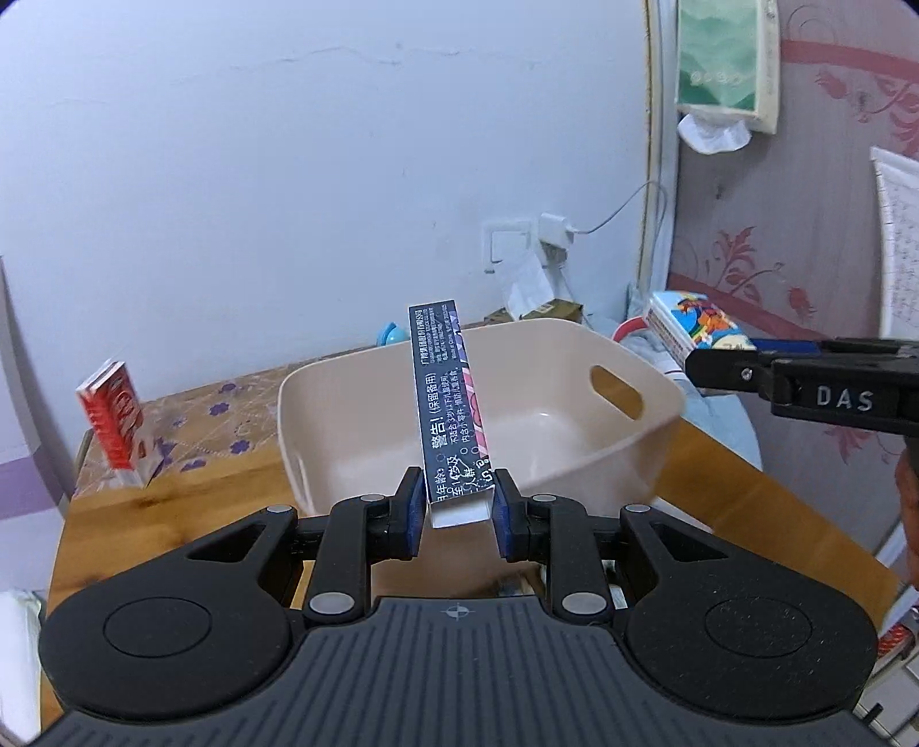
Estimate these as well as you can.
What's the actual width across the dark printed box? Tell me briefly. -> Edge to edge, the dark printed box spans 22 millimeters.
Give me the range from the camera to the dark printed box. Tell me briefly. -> Relative to the camera, the dark printed box sits at a depth of 142 millimeters.
